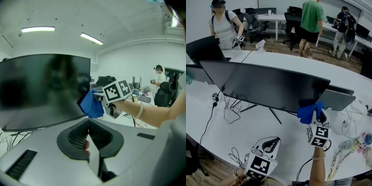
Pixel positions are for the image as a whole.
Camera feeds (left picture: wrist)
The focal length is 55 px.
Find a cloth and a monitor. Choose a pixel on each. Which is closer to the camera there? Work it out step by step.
Cloth: at (91, 103), depth ≈ 29.7 cm
Monitor: at (37, 90), depth ≈ 17.8 cm
Comparison: 17.8 < 29.7
Answer: monitor
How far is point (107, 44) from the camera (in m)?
2.463
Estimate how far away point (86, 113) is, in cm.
29.7
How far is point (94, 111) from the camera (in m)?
0.294
